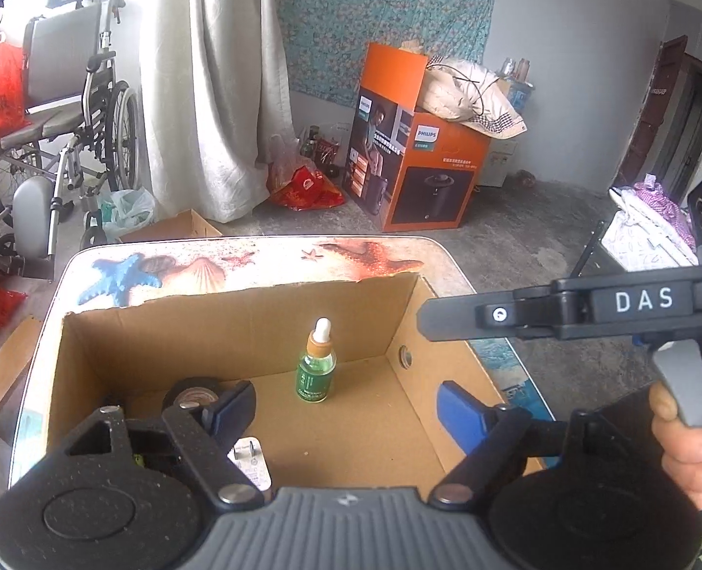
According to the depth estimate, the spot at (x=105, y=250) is 0.44 m from the camera.
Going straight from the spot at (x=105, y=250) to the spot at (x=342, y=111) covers 1.63 m.
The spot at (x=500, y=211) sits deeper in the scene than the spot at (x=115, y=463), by 1.85 m.
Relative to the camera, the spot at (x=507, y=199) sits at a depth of 2.07 m.
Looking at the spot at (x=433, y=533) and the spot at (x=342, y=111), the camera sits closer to the spot at (x=433, y=533).
